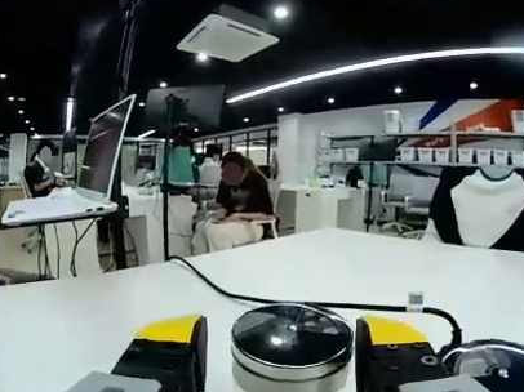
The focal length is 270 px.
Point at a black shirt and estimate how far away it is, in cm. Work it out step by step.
Location: (251, 196)
Opposite edges: (244, 177), (244, 212)
Size in the image = 212 - 177 = 35 px
Real size ≈ 27.6 cm
Distance from the camera = focal length · real size / size in the image = 270 · 27.6 / 35 = 212.9 cm
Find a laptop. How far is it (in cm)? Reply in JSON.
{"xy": [105, 155], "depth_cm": 53.3}
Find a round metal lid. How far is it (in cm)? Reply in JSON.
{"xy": [282, 335], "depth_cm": 10.6}
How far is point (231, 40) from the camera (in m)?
2.78
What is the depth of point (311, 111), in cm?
547.7
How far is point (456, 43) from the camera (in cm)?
277.8
